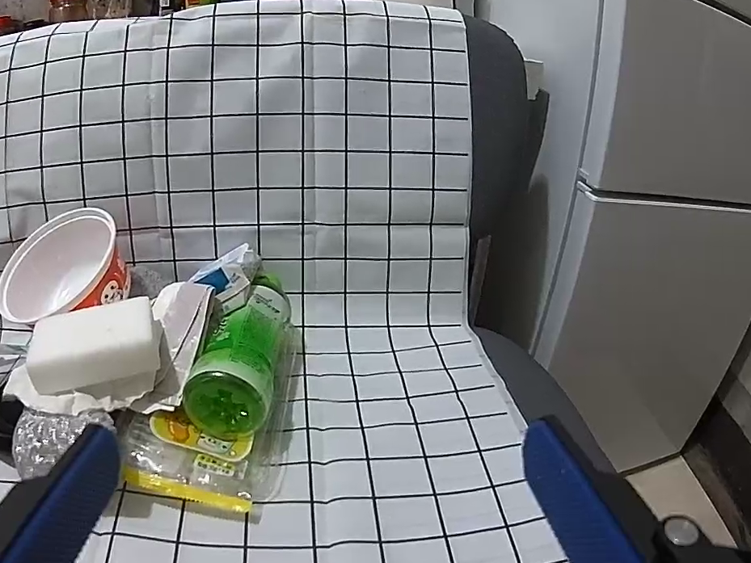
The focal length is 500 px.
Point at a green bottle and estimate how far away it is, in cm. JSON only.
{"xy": [229, 385], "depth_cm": 35.6}
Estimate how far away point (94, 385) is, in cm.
33.8
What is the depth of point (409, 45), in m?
0.479
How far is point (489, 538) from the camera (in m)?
0.308
